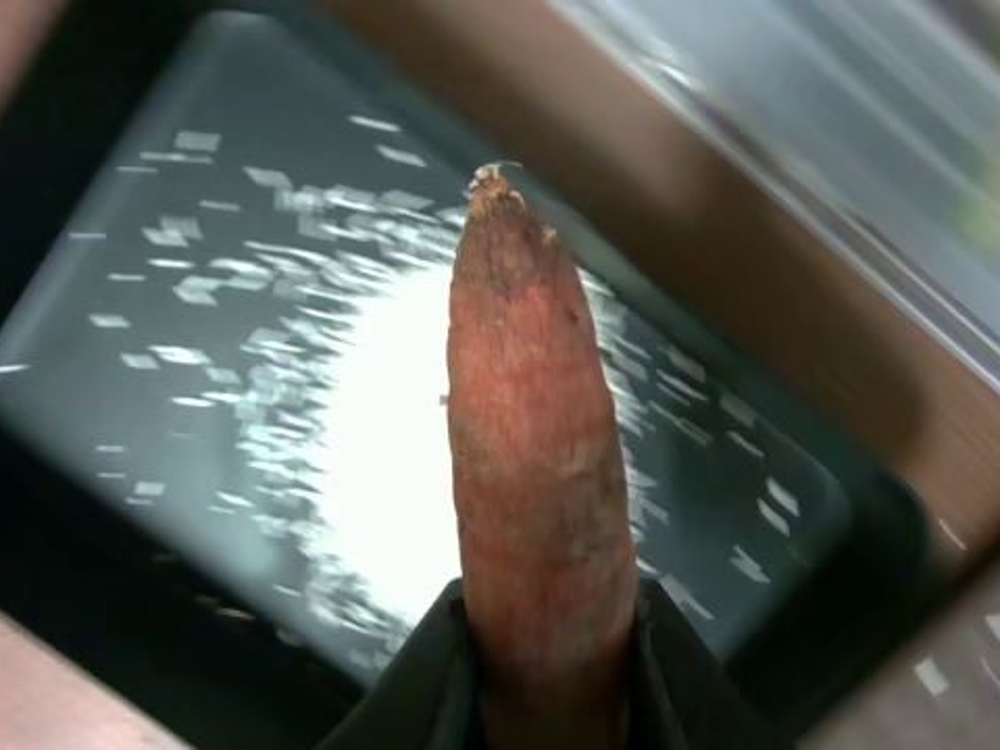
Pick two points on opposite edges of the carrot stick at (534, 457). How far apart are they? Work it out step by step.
True span ≈ 1.9 cm
Opposite edges: (453, 466), (619, 449)
Apparent span = sqrt((619 - 453)^2 + (466 - 449)^2) = 167 px
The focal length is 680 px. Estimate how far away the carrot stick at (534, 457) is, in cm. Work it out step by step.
Depth = focal length * true span / apparent span = 680 * 1.9 / 167 = 7.7 cm
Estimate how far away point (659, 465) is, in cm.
21.5
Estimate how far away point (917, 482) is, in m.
0.22
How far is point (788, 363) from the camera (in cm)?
21.2
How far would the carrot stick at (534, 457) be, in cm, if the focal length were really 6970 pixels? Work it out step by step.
Depth = focal length * true span / apparent span = 6970 * 1.9 / 167 = 79.3 cm
